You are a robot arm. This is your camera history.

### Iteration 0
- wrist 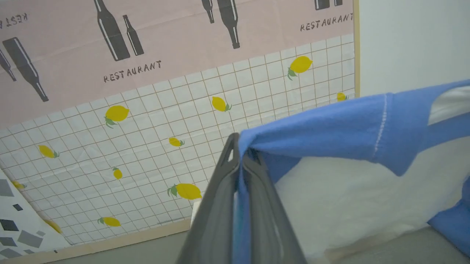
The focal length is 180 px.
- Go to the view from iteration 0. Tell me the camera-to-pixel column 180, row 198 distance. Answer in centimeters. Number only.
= 70.0
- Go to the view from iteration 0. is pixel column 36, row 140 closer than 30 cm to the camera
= no

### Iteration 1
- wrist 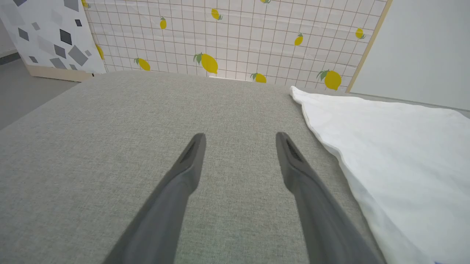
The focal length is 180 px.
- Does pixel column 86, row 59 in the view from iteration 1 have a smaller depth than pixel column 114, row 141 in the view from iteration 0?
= no

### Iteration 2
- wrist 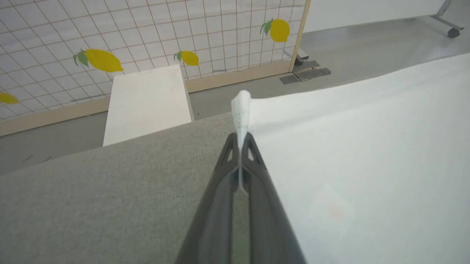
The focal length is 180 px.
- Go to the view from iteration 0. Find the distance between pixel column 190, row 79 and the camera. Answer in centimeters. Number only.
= 54.3

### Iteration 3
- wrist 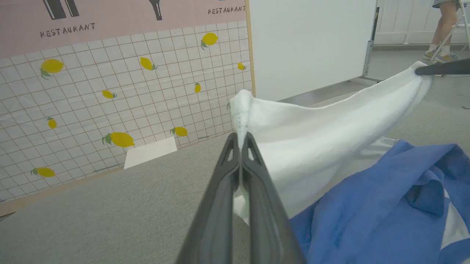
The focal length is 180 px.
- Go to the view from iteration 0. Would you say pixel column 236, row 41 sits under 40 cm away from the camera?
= no
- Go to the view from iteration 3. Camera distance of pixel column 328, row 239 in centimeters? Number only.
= 19.1
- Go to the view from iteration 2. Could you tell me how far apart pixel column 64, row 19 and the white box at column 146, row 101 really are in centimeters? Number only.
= 28.1
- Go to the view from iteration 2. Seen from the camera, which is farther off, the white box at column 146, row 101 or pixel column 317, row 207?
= white box at column 146, row 101
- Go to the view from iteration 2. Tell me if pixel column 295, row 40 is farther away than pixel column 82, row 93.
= yes
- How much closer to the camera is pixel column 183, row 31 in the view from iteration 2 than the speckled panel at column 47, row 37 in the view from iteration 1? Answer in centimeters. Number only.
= 32.5
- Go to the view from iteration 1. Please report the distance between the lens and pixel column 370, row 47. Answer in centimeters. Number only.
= 73.9
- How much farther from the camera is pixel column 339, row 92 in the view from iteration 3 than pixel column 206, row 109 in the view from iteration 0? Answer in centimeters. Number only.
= 90.1
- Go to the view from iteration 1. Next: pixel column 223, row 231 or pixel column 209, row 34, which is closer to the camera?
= pixel column 223, row 231
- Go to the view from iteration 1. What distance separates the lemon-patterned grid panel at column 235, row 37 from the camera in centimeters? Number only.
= 78.6
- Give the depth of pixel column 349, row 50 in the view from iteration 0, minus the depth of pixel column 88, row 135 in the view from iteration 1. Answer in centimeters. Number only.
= 33.6
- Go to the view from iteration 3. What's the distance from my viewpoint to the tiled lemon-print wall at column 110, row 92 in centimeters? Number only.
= 72.1
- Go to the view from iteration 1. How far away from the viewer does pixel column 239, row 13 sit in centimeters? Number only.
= 72.9
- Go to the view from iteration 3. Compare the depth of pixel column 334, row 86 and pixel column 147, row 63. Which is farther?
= pixel column 334, row 86
